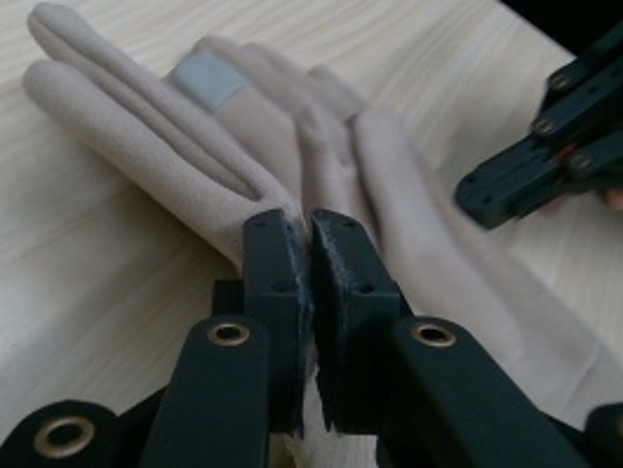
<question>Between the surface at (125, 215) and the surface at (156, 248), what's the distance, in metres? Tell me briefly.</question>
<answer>The real-world distance between the surface at (125, 215) and the surface at (156, 248) is approximately 0.015 metres.</answer>
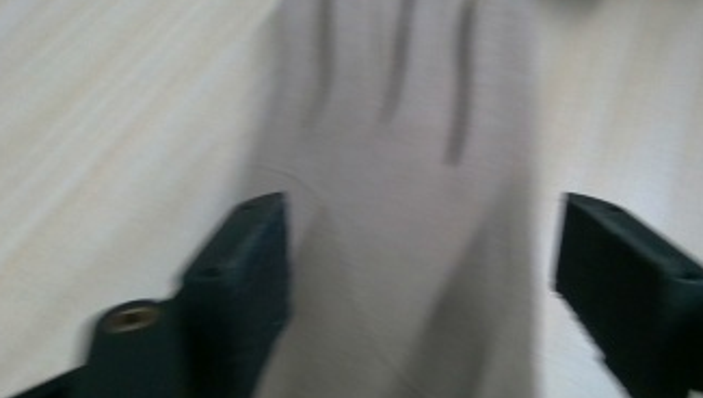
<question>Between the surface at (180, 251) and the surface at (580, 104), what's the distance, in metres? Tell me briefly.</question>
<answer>The real-world distance between the surface at (180, 251) and the surface at (580, 104) is approximately 0.157 metres.</answer>
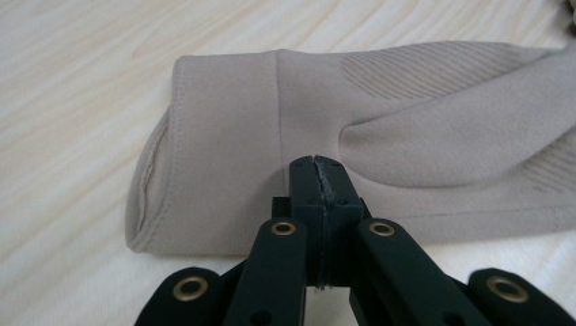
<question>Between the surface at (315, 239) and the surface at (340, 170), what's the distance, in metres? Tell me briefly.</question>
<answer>The real-world distance between the surface at (315, 239) and the surface at (340, 170) is approximately 0.026 metres.</answer>
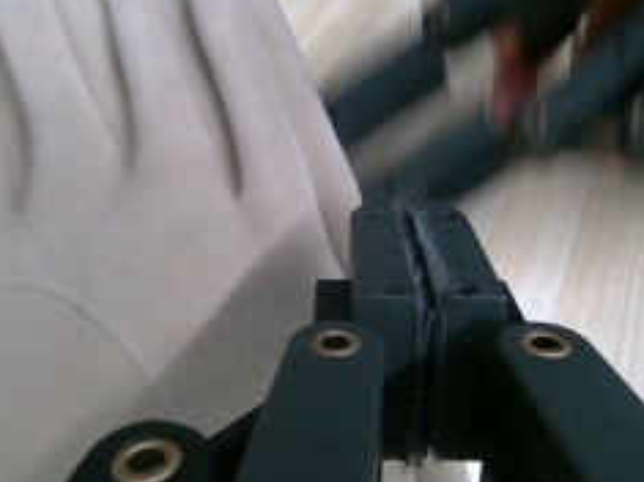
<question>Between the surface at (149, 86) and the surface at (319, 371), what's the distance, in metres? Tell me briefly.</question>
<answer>The real-world distance between the surface at (149, 86) and the surface at (319, 371) is approximately 0.103 metres.</answer>
